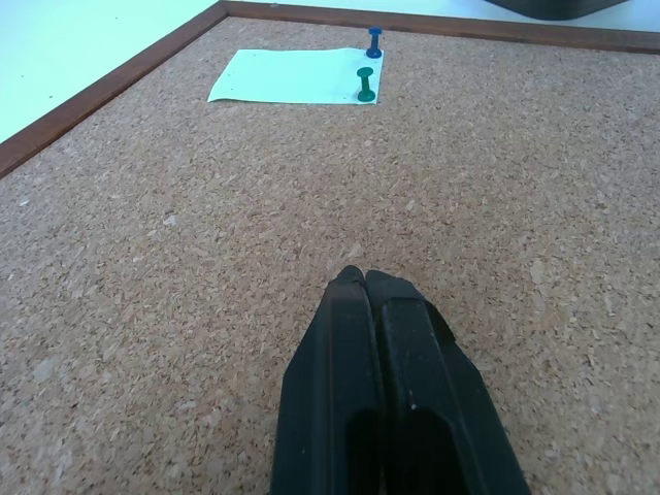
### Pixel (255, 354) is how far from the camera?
~4.0 inches

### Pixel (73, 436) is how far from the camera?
~3.6 inches

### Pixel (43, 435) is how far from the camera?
~3.6 inches

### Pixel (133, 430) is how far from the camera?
~3.6 inches

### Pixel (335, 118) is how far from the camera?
~6.6 inches

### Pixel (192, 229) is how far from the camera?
~5.2 inches

